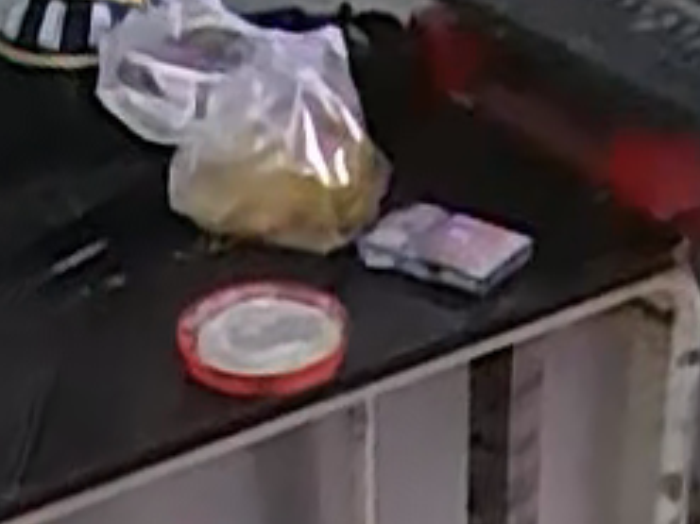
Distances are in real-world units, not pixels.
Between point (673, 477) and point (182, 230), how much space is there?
0.408 m

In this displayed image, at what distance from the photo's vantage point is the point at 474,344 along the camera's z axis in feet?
4.042

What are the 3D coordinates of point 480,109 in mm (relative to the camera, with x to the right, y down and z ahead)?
(106, -125, 1569)

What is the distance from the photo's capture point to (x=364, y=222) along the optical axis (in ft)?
4.089

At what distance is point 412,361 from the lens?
1.190 meters

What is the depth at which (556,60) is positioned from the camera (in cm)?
133.8

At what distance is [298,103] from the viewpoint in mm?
1202

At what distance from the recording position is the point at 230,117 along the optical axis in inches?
49.66

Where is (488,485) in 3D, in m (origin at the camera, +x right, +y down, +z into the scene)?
(0.133, 0.217, 1.812)

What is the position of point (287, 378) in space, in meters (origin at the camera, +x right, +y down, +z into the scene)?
(-0.039, 0.073, 1.165)

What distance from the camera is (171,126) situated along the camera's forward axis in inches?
49.59

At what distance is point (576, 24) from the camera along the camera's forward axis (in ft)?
4.250

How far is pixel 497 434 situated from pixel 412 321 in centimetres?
47.5

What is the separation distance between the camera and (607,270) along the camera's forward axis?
125.3 cm

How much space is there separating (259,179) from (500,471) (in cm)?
64.8
